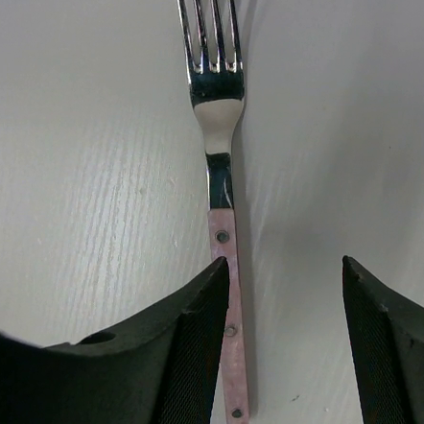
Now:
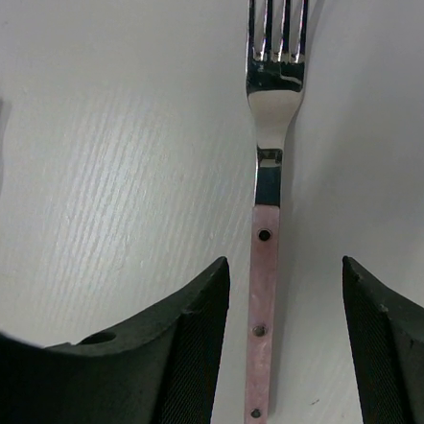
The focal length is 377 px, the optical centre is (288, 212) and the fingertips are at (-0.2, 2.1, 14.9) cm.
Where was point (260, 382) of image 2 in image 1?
[237, 381]
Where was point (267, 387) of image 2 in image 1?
[244, 386]
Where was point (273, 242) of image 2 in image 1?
[231, 243]
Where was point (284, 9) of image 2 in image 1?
[215, 22]
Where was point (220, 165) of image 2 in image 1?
[175, 174]
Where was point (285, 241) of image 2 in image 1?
[244, 242]
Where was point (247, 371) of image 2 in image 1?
[223, 371]
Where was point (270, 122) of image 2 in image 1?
[216, 128]
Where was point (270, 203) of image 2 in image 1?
[223, 206]
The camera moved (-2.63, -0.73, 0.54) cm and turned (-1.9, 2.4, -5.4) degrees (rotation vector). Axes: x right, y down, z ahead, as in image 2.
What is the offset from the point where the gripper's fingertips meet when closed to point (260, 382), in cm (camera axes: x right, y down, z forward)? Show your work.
Same point in image 1: (237, 381)
Lens distortion: small
With the camera's turn undone = (237, 381) rotated by (1.9, -2.4, 5.4) degrees = (207, 361)
Parallax in x = 207 - 260 = -53 px
Pixels from centre = 207 - 288 = -81 px
Depth = (focal length * move right - pixels from centre * move ahead) / parallax = (377 * (-2.63) - (-81) * 0.54) / (-53) = (-991.51 - (-43.74)) / (-53) = -947.77 / (-53) = 17.9 cm
Right of the camera = (x - centre x) * depth / focal length = (260 - 288) * 17.9 / 377 = -1.3 cm
Down from the camera = (y - centre y) * depth / focal length = (382 - 212) * 17.9 / 377 = 8.1 cm
From the fingertips = (right, down, depth) - fingertips = (-1.3, 8.1, 17.9) - (-0.2, 2.1, 14.9) = (-1.1, 6.0, 3.0) cm
Between the fingers? no
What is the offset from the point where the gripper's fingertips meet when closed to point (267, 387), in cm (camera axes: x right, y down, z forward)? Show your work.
Same point in image 1: (244, 386)
Lens distortion: small
With the camera's turn undone = (244, 386) rotated by (1.9, -2.4, 5.4) degrees = (213, 367)
Parallax in x = 213 - 267 = -54 px
Pixels from centre = 213 - 288 = -75 px
Depth = (focal length * move right - pixels from centre * move ahead) / parallax = (377 * (-2.63) - (-75) * 0.54) / (-54) = (-991.51 - (-40.5)) / (-54) = -951.01 / (-54) = 17.6 cm
Right of the camera = (x - centre x) * depth / focal length = (267 - 288) * 17.6 / 377 = -1.0 cm
Down from the camera = (y - centre y) * depth / focal length = (387 - 212) * 17.6 / 377 = 8.2 cm
From the fingertips = (right, down, depth) - fingertips = (-1.0, 8.2, 17.6) - (-0.2, 2.1, 14.9) = (-0.8, 6.1, 2.7) cm
Between the fingers? no
